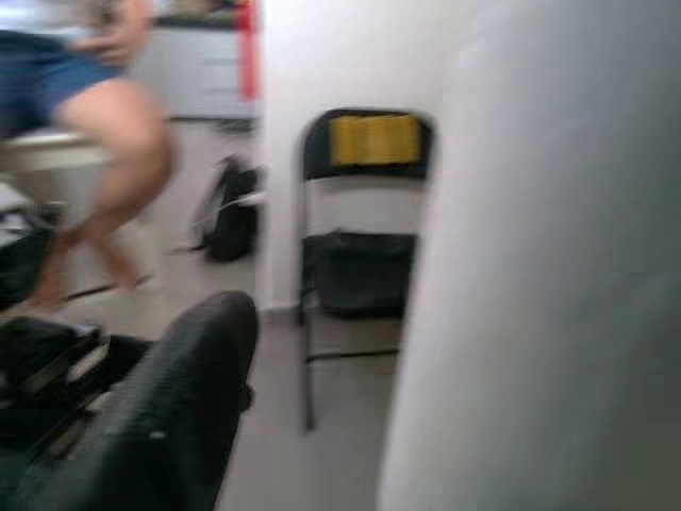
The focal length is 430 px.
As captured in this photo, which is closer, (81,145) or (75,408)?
(75,408)

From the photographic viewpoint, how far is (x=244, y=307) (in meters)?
0.088

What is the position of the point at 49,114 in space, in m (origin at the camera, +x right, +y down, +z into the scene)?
(-0.621, -0.292, 0.897)

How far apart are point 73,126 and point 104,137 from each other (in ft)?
0.214

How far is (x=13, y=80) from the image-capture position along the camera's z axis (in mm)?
874

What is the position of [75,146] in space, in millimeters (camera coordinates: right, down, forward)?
(-589, -233, 931)

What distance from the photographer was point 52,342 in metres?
0.192

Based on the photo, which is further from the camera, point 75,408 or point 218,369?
point 75,408

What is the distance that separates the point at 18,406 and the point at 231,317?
0.597 feet

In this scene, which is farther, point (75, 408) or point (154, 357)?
point (75, 408)

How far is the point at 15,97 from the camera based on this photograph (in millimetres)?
878

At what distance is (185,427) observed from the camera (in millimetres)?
65

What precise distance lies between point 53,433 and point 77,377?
0.029m

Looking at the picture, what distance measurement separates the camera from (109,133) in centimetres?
91.6

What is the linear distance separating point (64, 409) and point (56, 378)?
0.072ft

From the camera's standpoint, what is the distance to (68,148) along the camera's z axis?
3.054 feet

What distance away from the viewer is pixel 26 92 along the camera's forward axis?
2.902 ft
